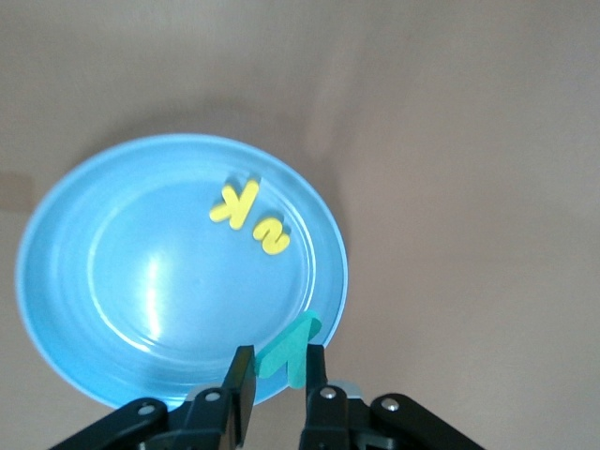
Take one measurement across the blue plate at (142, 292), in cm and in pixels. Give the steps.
Physical span ≈ 19.0 cm
Edge pixels: (25, 325), (323, 202)
Span in pixels = sqrt((323 - 25)^2 + (325 - 202)^2) = 322 px
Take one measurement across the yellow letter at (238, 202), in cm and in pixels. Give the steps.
Physical span ≈ 1.9 cm
Edge pixels: (222, 195), (250, 208)
Span in pixels = sqrt((250 - 222)^2 + (208 - 195)^2) = 31 px
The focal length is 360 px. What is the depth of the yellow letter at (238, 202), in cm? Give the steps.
Distance from the camera = focal length * physical span / span in pixels = 360 * 1.9 / 31 = 22.1 cm
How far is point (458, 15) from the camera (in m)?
0.233
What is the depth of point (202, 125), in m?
0.221
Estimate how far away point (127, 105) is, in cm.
20.9
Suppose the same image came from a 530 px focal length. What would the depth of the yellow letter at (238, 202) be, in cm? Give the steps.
Distance from the camera = focal length * physical span / span in pixels = 530 * 1.9 / 31 = 32.5 cm
